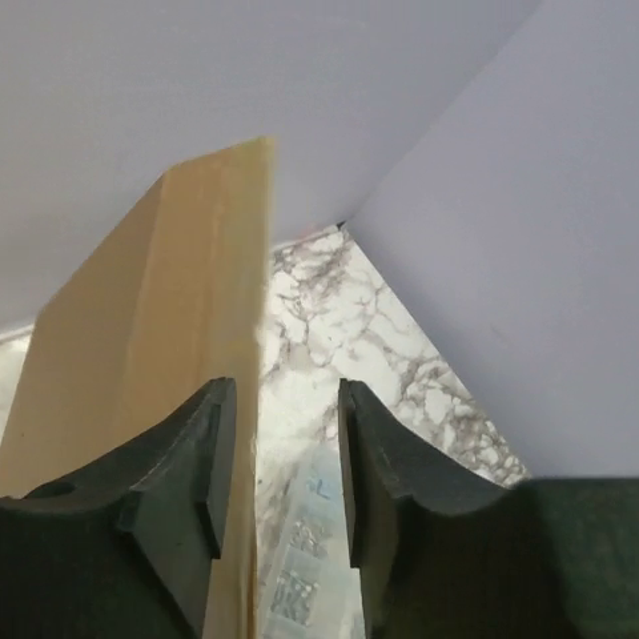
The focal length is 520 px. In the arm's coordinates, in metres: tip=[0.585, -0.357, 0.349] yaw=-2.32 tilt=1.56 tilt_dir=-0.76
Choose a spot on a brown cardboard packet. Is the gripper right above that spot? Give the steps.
Brown cardboard packet: pixel (156, 316)
Where the gripper would land: (76, 601)
Gap right in the image: about -0.030 m, ignoring height (the point only appears right of the landing spot because of the viewpoint)
Gap up in the image: about 0.062 m
Image right, in the arm's axes = (cos(yaw), sin(yaw)) = (cos(-2.32), sin(-2.32)) = (-0.681, -0.732)
Image up, in the arm's axes = (-sin(yaw), cos(yaw)) = (0.732, -0.681)
Move = gap right * image right + gap up * image up = -0.030 * (-0.681, -0.732) + 0.062 * (0.732, -0.681) = (0.066, -0.020) m
New position = tip + move = (0.585, -0.357) + (0.066, -0.020) = (0.651, -0.377) m
Length of the move = sqrt(0.066^2 + (-0.020)^2) = 0.069 m
Lined up (within 0.02 m)? 0.069 >= 0.02, so no
